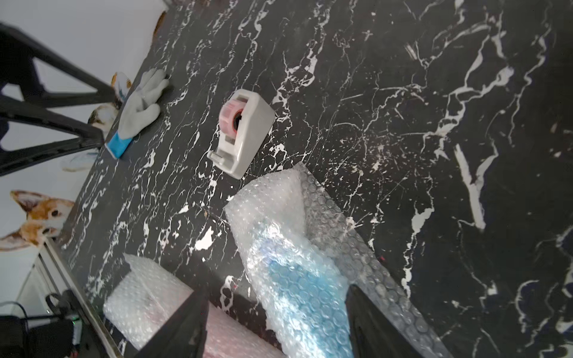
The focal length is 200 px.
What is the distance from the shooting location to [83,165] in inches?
22.14

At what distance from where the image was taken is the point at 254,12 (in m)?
0.409

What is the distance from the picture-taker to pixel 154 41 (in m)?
0.565

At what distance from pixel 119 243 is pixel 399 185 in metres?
0.505

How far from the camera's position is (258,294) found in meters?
0.206

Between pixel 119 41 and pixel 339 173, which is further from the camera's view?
pixel 119 41

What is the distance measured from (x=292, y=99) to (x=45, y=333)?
559 millimetres

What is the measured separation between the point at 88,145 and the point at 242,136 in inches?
6.25

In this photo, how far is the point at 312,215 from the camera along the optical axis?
0.253 metres

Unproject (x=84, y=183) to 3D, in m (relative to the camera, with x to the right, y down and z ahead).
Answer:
(-0.517, 0.006, 0.533)

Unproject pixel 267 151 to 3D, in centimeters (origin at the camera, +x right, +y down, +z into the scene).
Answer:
(-1.7, -4.2, 30.7)

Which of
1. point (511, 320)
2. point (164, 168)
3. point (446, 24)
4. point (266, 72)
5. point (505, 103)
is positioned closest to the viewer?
point (511, 320)

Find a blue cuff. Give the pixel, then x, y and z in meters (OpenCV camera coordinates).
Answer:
(119, 145), at (-0.389, -0.082, 0.489)

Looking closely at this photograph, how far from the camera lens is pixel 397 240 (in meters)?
0.210

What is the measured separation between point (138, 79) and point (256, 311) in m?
0.627

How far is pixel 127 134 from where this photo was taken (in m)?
0.474

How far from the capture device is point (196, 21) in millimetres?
494

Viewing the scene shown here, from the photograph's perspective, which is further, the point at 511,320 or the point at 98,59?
the point at 98,59
